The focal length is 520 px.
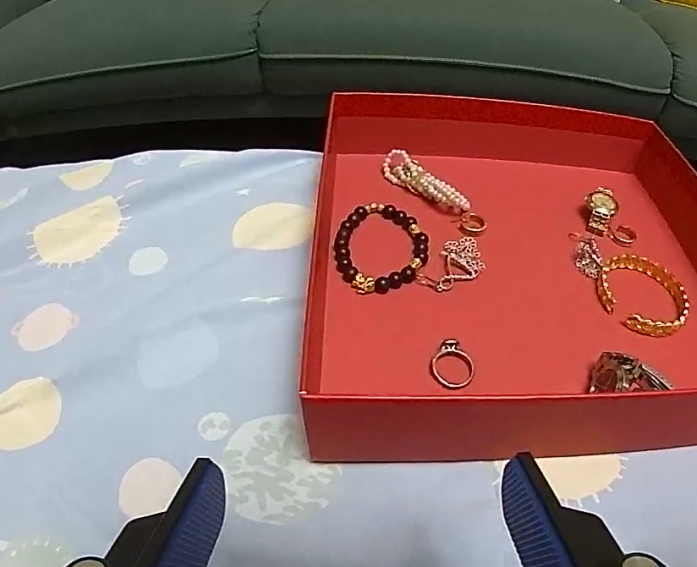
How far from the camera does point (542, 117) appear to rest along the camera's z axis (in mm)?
342

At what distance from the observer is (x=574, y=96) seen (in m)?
0.776

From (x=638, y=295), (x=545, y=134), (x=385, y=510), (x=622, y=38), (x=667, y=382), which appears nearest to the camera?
(x=385, y=510)

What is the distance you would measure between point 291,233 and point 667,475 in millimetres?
240

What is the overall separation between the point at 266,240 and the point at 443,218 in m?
0.108

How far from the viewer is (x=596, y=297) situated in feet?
0.888

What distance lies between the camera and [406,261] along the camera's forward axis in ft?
0.948

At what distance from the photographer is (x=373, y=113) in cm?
34.7

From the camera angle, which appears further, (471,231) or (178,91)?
(178,91)

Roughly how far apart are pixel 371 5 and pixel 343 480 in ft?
2.612

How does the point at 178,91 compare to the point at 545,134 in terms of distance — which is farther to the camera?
the point at 178,91

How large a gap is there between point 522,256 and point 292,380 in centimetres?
15.2

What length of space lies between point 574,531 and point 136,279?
0.880ft

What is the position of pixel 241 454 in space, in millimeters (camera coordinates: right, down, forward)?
(-45, 71, 209)

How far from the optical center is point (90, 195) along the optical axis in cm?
34.3

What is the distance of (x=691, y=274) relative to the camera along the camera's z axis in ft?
0.929

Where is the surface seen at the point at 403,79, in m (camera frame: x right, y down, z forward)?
(0.086, -0.330, 0.798)

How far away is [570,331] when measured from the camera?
0.253 m

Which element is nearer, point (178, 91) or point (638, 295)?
point (638, 295)

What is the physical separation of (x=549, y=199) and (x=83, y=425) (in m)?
0.312

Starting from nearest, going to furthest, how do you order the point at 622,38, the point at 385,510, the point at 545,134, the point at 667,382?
the point at 385,510 → the point at 667,382 → the point at 545,134 → the point at 622,38

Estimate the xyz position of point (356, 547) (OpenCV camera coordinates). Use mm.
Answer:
(3, 98, 179)

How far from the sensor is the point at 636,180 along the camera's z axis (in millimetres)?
358
